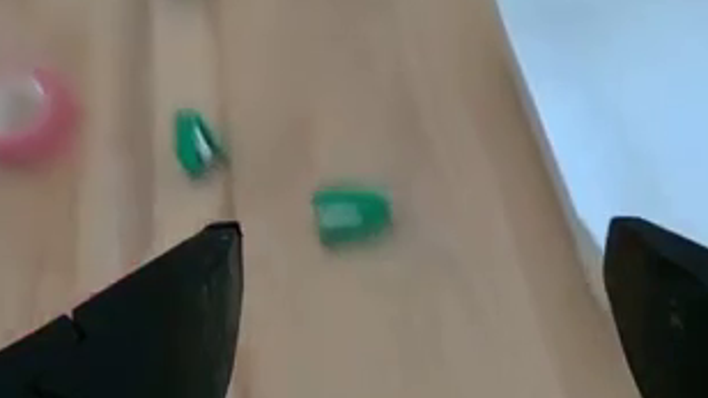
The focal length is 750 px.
Q: Is the point at 628,125 in excess of 18 centimetres from the lens? Reply YES or NO.
A: YES
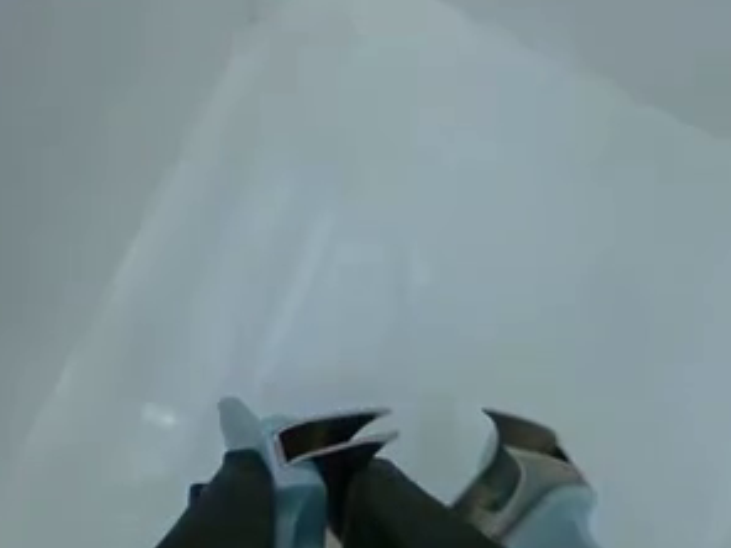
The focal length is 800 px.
Q: Is the point at 216,351 in excess of 30 centimetres from the lens? Reply YES or NO.
A: NO
